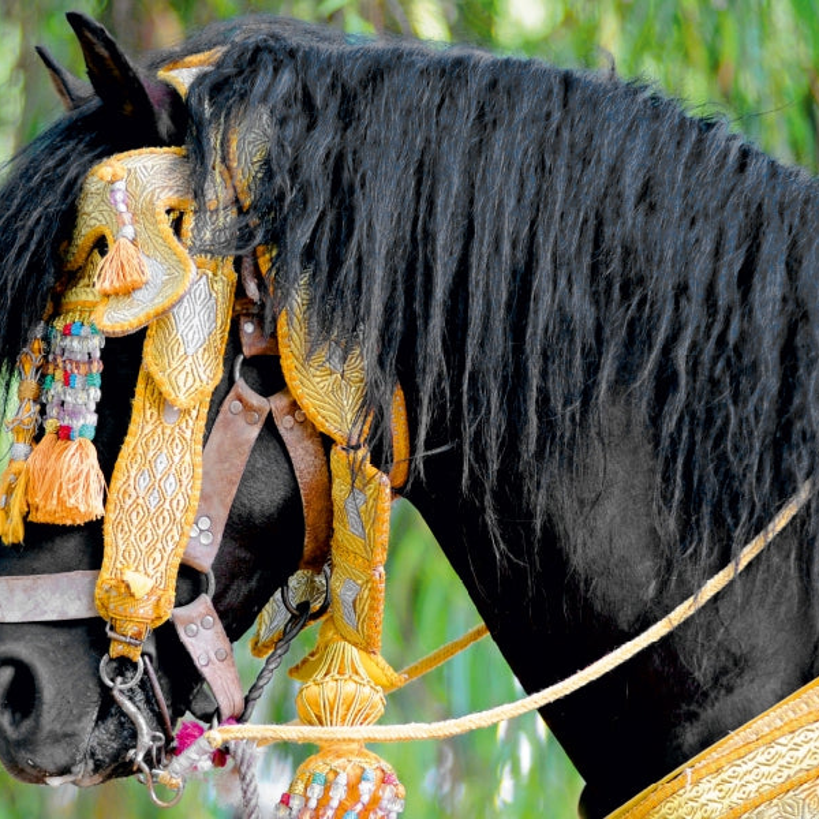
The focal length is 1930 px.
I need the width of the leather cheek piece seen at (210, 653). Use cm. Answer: 3.7 centimeters
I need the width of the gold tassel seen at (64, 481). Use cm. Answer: 6.6 centimeters
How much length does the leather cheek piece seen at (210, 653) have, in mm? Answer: 110 millimeters
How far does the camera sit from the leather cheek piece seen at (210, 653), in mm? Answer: 1724 millimeters
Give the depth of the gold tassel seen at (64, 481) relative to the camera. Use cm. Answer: 165.0 centimeters
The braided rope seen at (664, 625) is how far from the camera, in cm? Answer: 162.2 centimeters
